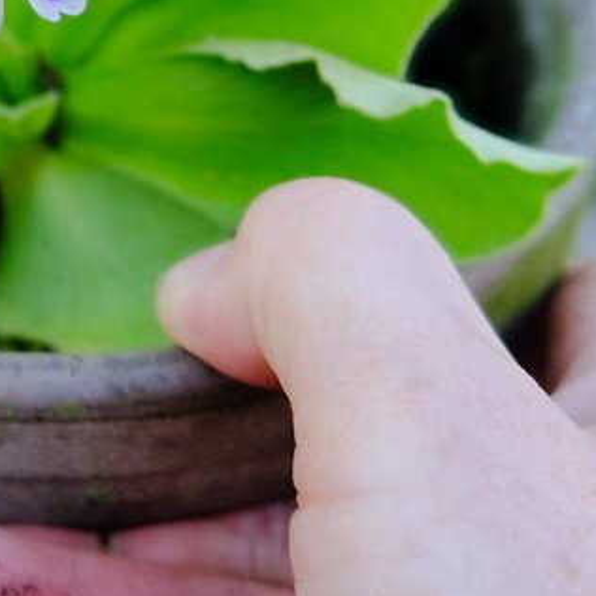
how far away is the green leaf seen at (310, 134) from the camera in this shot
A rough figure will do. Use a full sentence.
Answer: The distance between the camera and the green leaf seen at (310, 134) comes out to 13 in.
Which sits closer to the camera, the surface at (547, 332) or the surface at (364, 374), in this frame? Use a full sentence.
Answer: Depth-wise, of the surface at (547, 332) and the surface at (364, 374), the nearer is the surface at (364, 374).
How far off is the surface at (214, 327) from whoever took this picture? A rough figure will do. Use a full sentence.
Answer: The z-distance from the camera to the surface at (214, 327) is 12 in.
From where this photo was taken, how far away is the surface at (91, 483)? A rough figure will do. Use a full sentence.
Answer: Seen from the camera, the surface at (91, 483) lies at a depth of 13 in.
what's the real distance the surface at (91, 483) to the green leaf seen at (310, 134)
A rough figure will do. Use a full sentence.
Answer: The surface at (91, 483) and the green leaf seen at (310, 134) sit about 2 in from each other.
